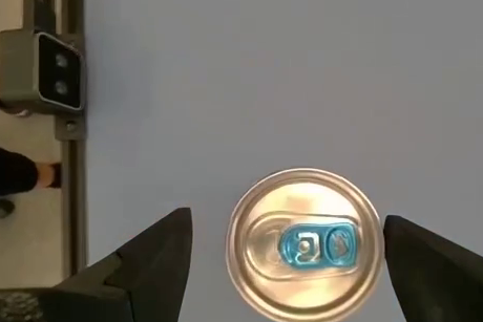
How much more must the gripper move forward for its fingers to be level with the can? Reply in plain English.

The forward offset of the can from the gripper's fingertips along the gripper's pointing direction is 0.009 m.

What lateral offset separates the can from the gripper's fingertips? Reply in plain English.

For the fingers to line up with the can, the hand should shift 0.006 m to the right.

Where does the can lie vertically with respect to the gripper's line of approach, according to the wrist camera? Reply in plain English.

The TCP, moving up or down in the tool frame to center on the can, needs to go 0.008 m down.

